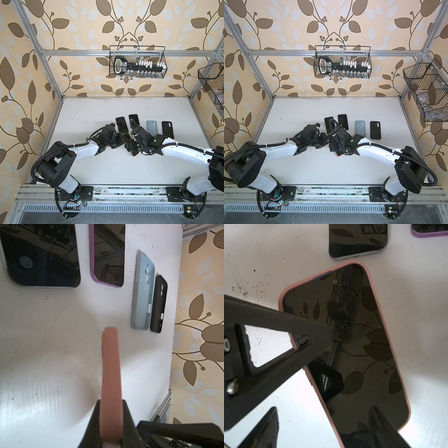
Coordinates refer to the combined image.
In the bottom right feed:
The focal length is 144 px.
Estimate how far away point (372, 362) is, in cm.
12.2
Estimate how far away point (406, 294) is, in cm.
16.0
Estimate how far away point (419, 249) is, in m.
0.16
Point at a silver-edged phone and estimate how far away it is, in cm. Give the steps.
Location: (357, 229)
Edge pixels: (329, 233), (387, 233)
Span in the image = 387 - 329 = 58 px
True span ≈ 7.1 cm
Distance from the camera = focal length × true span / span in the image = 144 × 7.1 / 58 = 17.6 cm
